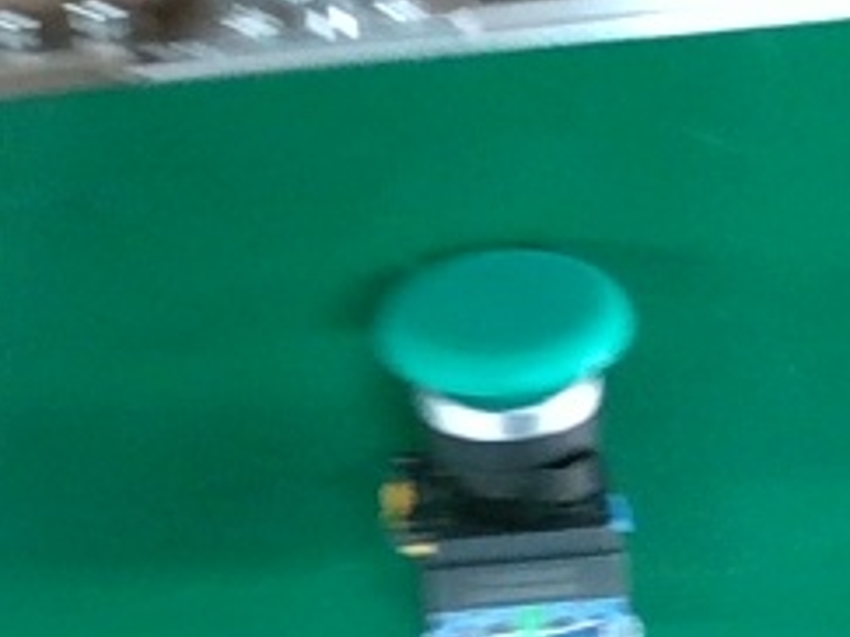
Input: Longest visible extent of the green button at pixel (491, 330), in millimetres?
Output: 42 millimetres
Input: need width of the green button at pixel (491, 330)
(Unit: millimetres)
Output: 27 millimetres
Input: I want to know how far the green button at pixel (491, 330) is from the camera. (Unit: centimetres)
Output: 22.0 centimetres
